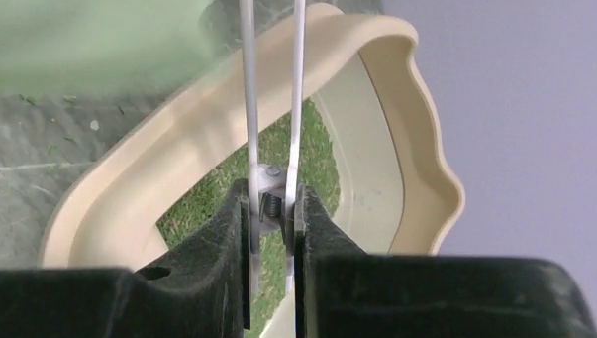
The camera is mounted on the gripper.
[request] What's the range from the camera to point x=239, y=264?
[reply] 91 mm
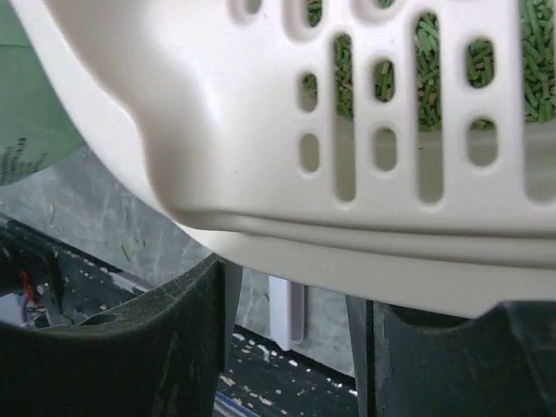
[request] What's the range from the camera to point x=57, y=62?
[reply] 79 mm
